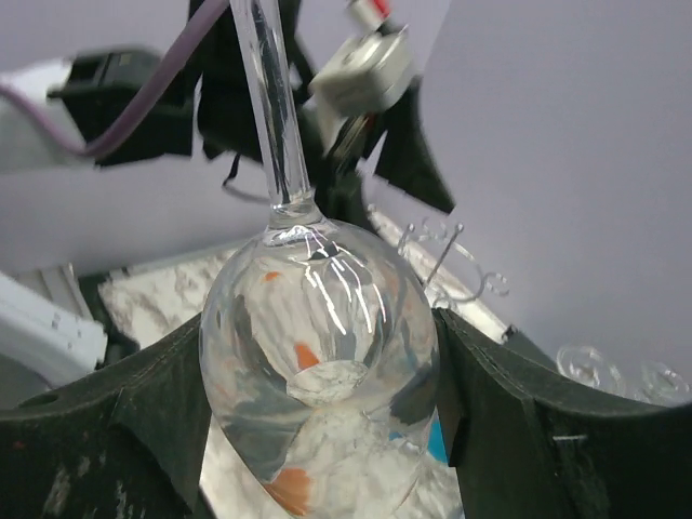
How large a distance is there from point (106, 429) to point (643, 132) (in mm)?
854

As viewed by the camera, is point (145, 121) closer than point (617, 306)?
Yes

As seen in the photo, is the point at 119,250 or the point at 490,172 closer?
the point at 119,250

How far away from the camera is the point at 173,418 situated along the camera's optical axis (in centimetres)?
9.9

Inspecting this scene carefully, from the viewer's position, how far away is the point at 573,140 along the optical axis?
0.78m

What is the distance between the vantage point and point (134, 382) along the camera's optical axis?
0.09 meters

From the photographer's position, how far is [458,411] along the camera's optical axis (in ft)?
0.38

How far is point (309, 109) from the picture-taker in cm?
24.5

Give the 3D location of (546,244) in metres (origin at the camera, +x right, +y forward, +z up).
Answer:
(0.404, 0.865, 0.036)

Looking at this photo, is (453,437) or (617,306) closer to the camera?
(453,437)

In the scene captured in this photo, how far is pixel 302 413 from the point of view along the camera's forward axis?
0.10 meters

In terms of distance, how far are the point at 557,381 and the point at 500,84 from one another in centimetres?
89.3

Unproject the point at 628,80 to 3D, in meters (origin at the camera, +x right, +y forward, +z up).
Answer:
(0.462, 0.692, 0.301)

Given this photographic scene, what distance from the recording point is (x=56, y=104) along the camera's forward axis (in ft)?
0.84

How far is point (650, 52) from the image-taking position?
66.2 cm

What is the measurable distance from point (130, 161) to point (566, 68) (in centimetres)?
76.4

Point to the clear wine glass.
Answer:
(318, 367)

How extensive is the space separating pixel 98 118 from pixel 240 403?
245mm
